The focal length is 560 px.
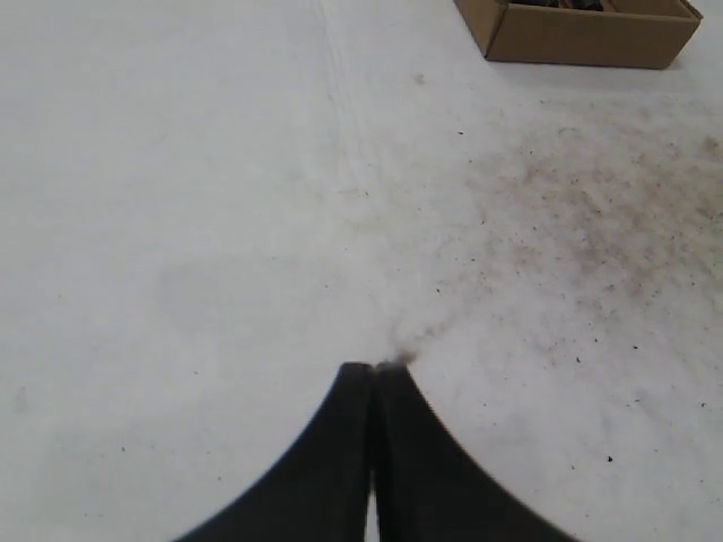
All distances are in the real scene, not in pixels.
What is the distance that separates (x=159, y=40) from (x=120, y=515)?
27.3 centimetres

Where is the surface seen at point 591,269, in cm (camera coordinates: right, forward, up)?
(11.4, 28.0, -1.1)

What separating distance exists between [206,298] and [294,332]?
39 millimetres

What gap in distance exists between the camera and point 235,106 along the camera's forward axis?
313 millimetres

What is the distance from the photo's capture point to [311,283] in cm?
24.3

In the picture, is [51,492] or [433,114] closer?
[51,492]

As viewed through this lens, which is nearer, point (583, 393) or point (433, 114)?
point (583, 393)

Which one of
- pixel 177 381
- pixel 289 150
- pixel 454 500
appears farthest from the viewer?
pixel 289 150

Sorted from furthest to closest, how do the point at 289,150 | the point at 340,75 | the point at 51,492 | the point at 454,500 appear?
the point at 340,75 > the point at 289,150 > the point at 51,492 > the point at 454,500

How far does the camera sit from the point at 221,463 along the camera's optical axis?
7.46 inches

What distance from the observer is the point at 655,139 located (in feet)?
1.202

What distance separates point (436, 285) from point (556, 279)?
6.2 cm

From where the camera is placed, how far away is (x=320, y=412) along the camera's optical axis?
9.3 cm

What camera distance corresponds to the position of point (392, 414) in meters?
0.093

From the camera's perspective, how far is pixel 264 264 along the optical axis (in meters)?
0.246

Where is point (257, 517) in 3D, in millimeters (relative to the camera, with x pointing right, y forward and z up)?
(-12, 64, -31)

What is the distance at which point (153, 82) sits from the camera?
1.032 feet

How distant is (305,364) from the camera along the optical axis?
0.717 ft

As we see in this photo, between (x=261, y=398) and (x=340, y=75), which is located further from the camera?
(x=340, y=75)

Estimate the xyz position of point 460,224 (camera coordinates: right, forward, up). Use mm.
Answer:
(50, 284, 12)

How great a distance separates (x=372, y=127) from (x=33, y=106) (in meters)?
0.176

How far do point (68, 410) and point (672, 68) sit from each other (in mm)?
461

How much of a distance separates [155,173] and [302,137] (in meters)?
0.080
